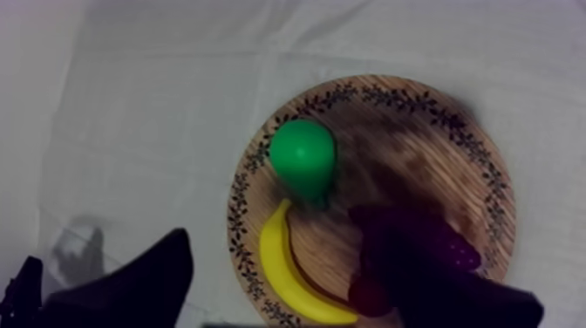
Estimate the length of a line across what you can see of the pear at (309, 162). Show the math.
Real size ~ 6.2 cm
Edges: (268, 154), (334, 168)
Size in pixels = sqrt((334 - 268)**2 + (168 - 154)**2) = 67 px
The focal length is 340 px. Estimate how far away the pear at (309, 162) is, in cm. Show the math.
Distance = focal length * real size / size in pixels = 340 * 6.2 / 67 = 31.5 cm
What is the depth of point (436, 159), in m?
0.31
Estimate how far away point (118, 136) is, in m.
0.47
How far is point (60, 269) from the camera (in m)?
0.53
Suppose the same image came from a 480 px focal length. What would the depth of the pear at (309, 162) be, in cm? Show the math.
Distance = focal length * real size / size in pixels = 480 * 6.2 / 67 = 44.4 cm
